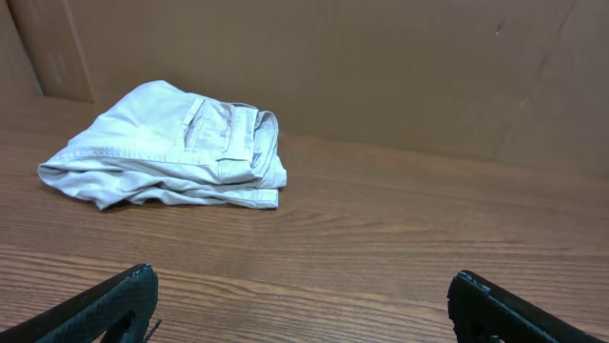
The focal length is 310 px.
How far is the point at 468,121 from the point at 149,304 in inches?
24.61

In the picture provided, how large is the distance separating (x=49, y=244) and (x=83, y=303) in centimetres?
31.1

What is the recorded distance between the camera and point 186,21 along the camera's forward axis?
0.511 m

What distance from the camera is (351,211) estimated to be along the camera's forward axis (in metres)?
0.415

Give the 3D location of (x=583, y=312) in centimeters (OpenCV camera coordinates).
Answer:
(28.9, 14.4, 31.8)

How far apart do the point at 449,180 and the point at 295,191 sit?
280mm

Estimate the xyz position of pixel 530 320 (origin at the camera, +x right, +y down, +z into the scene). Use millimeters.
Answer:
(47, 31, 63)

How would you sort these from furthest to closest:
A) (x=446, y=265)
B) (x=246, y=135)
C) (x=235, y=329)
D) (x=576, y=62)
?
(x=576, y=62) → (x=246, y=135) → (x=446, y=265) → (x=235, y=329)

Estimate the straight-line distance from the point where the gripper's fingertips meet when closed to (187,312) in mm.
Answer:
209

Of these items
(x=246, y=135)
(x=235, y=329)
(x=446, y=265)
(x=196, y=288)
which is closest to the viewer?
(x=235, y=329)

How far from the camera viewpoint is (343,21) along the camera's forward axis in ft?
1.642

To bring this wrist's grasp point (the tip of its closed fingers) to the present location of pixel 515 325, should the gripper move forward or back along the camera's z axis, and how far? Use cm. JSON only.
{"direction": "back", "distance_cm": 2.8}

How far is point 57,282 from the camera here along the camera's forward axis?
0.265 metres

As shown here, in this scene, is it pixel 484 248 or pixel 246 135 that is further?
pixel 246 135

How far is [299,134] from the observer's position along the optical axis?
0.612 meters

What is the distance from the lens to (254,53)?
0.536 metres

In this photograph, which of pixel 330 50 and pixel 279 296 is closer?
pixel 279 296

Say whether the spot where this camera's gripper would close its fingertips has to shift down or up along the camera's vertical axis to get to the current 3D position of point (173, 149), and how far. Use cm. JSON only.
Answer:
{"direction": "up", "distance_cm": 6.7}

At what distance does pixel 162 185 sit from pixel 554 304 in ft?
1.485

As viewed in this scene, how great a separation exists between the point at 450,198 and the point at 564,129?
1.038ft

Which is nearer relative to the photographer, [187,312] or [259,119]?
[187,312]

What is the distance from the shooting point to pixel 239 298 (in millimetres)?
277

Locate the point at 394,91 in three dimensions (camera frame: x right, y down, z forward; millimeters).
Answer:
(162, -147, 560)

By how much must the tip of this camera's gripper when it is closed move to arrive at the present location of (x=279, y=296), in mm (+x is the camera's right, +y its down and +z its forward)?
(-23, 81, 190)

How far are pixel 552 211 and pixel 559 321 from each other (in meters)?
0.549

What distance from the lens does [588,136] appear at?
23.33 inches

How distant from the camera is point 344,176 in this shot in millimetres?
495
